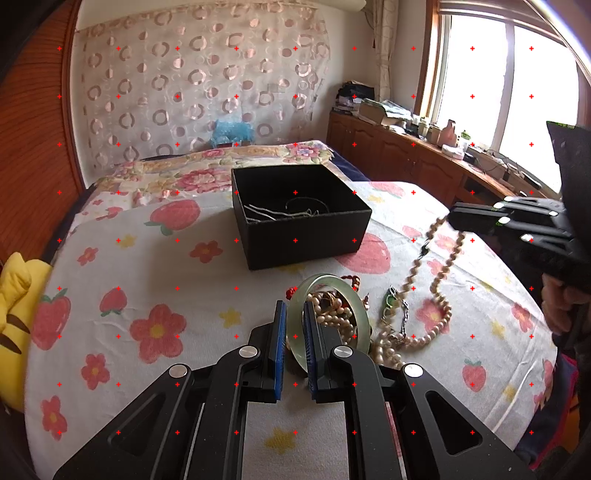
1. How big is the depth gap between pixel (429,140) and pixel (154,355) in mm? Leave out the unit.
1262
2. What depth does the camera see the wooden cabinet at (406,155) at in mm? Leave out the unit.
1347
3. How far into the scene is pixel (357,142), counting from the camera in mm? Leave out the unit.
1783
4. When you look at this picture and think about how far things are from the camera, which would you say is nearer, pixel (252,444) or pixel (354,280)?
pixel (252,444)
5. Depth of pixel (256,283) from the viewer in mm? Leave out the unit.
209
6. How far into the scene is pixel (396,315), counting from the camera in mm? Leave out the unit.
195
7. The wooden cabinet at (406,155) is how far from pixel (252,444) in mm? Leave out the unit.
1676
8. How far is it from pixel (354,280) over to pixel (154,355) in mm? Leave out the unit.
186
